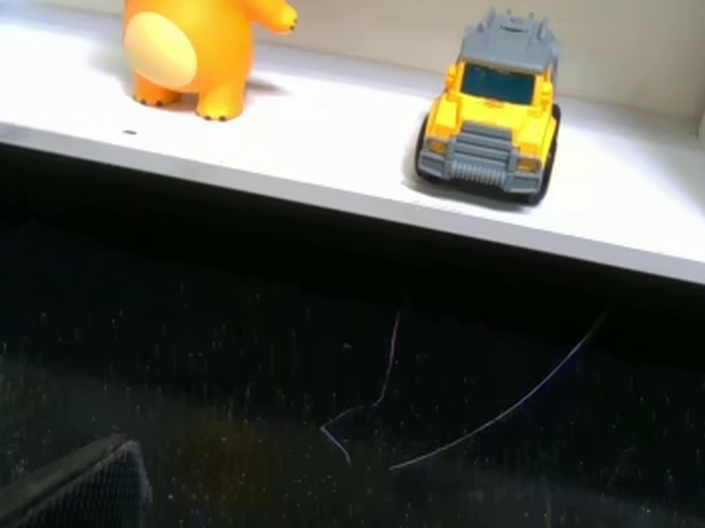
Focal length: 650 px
> Distance of the spot at <7, 223> from the lens (cm)?
44
> Distance of the spot at <83, 414> from the lens (cm)?
31
> Distance of the spot at <316, 57> from the lens (cm)?
46
> Distance of the spot at <442, 261> from the lens (cm)?
44
> Distance of the spot at <225, 29> from the lens (cm)?
33
> Distance of the spot at <625, 141> from the lens (cm)?
38
> How far is the spot at <7, 470> from where the picture was taken (cm)?
28
